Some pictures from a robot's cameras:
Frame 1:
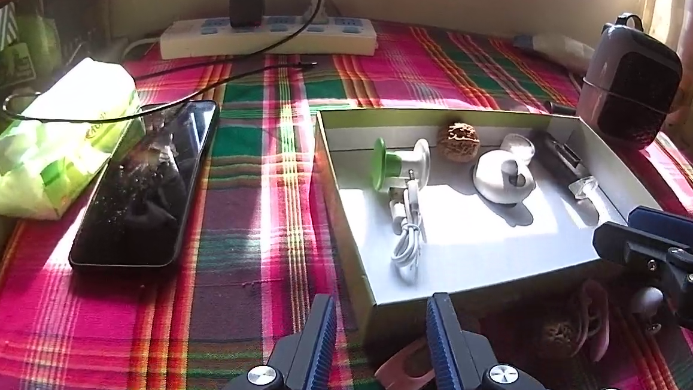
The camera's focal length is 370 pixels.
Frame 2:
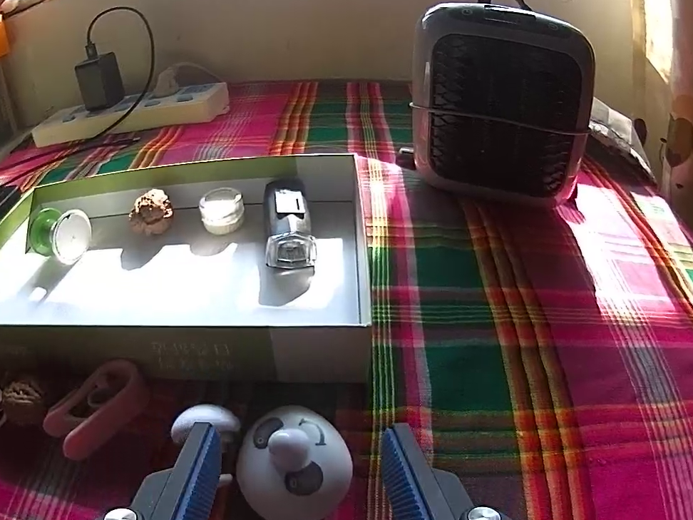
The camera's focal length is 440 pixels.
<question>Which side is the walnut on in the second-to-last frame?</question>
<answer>Right</answer>
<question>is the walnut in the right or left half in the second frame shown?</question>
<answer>Left</answer>
